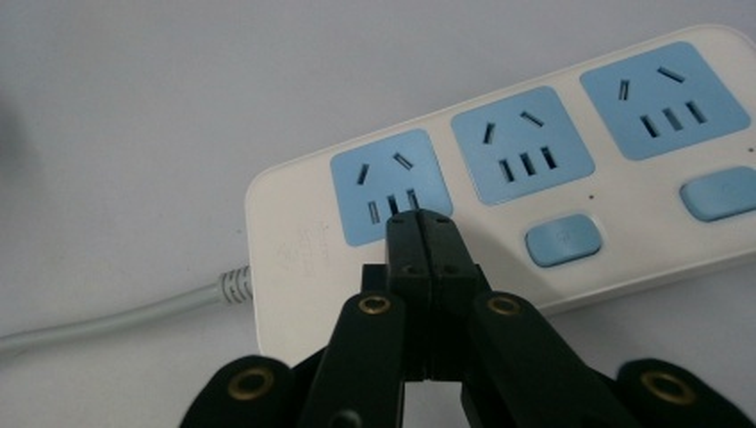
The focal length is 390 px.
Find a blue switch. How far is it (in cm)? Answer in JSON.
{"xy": [562, 239], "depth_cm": 10.4}
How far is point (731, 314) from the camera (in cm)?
11.3
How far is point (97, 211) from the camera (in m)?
0.191
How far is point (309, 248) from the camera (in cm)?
12.2
